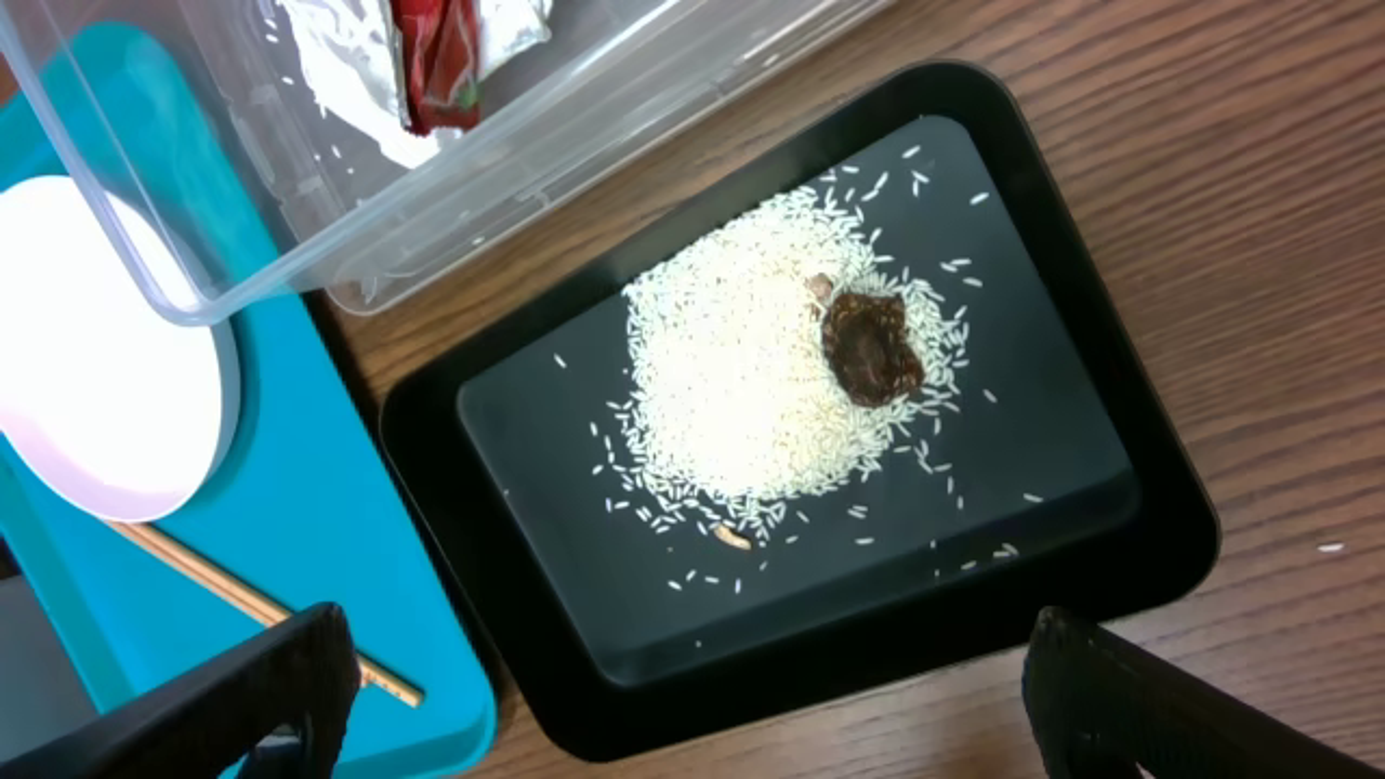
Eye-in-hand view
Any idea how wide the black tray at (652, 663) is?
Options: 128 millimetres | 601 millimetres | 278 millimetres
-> 278 millimetres
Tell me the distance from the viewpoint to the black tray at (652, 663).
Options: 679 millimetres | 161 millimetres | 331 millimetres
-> 331 millimetres
